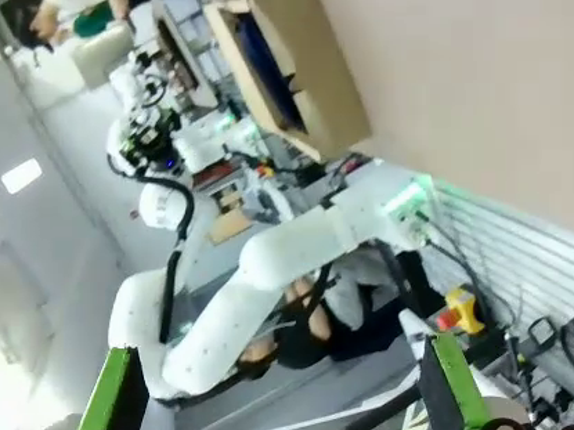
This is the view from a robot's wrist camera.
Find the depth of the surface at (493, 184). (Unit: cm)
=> about 46.0 cm
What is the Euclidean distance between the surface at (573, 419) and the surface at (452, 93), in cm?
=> about 65.2 cm
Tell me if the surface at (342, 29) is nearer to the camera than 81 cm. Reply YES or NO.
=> YES
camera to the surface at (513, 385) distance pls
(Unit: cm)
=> about 84.5 cm
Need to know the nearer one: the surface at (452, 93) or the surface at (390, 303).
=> the surface at (452, 93)
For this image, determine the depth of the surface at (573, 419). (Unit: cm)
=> about 73.6 cm
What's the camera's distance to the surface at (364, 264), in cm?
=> about 285.0 cm
